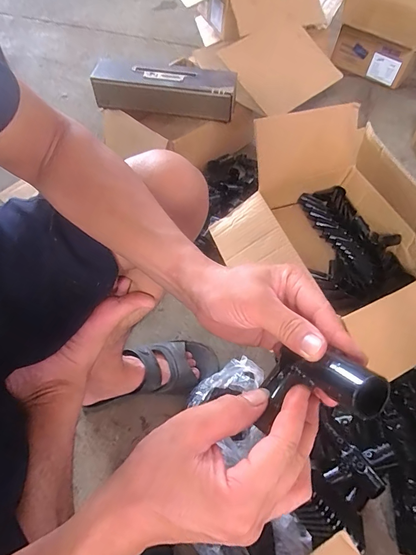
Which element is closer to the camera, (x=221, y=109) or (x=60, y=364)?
(x=60, y=364)

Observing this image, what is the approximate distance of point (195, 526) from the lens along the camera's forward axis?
0.675ft

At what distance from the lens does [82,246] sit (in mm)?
448

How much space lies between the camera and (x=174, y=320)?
81.4cm

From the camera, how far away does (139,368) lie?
2.199 feet

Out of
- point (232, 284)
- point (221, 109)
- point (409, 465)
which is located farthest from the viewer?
point (221, 109)

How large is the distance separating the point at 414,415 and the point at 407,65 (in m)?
1.18

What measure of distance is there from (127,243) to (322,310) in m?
0.20

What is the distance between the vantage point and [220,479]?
0.21 meters

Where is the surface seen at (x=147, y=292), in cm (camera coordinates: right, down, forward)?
(-9.0, 2.2, 51.9)

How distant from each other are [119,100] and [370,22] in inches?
45.86

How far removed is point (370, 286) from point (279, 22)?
837 millimetres

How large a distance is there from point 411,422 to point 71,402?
590 millimetres

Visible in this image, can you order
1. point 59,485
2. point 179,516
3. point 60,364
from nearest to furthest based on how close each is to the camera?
1. point 179,516
2. point 59,485
3. point 60,364

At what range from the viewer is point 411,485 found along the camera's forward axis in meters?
0.60

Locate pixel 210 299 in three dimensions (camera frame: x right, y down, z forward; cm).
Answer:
(0.2, 1.9, 30.3)

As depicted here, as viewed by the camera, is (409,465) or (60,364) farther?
(409,465)

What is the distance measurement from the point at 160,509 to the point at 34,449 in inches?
11.83

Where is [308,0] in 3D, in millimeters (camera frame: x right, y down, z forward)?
(315, -869, 1109)

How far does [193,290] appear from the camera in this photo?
319 millimetres

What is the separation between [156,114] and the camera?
100.3 centimetres

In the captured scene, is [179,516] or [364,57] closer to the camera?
[179,516]

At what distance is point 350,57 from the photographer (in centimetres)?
132.2
